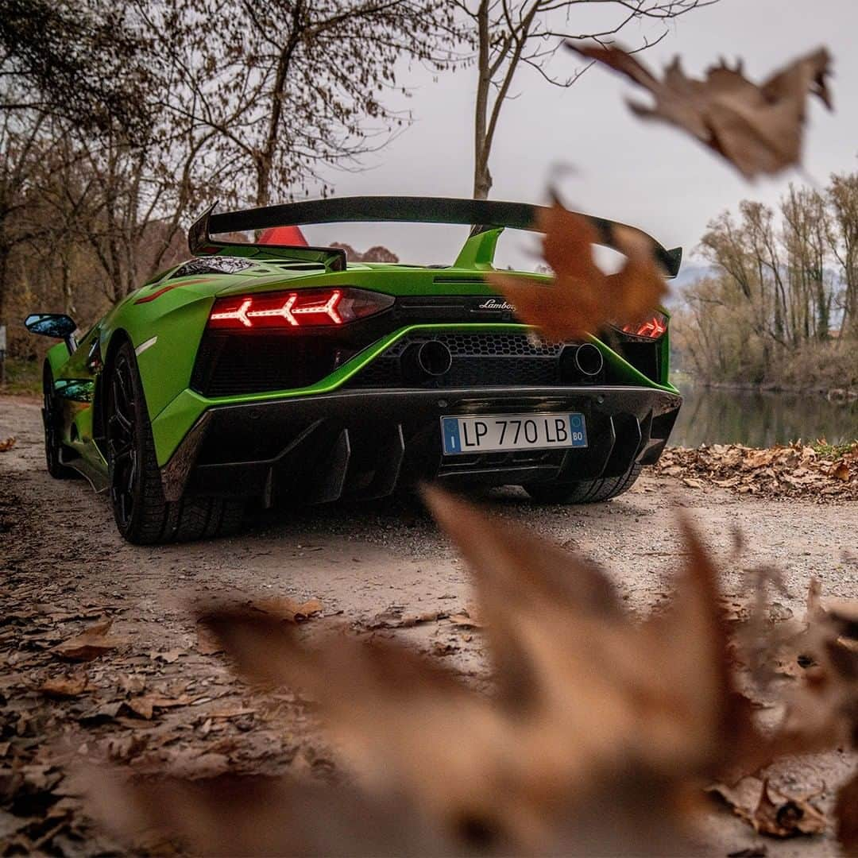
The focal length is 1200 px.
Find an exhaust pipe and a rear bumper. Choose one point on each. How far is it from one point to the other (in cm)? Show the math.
Exhaust pipe: at (426, 361), depth ≈ 413.6 cm
Rear bumper: at (401, 442), depth ≈ 412.0 cm
Difference across the image ≈ 29.3 cm
Depth difference = 413.6 - 412.0 = 1.6 cm
Distance = sqrt(difference across the image^2 + depth difference^2) = sqrt(29.3^2 + 1.6^2) = 29.3 cm
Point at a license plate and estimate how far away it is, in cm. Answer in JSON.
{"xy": [512, 431], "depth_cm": 430.8}
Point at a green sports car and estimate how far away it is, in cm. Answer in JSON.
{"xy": [340, 376], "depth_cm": 403.9}
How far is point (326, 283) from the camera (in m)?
4.04
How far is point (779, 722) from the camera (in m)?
1.95
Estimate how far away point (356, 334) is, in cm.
410.1
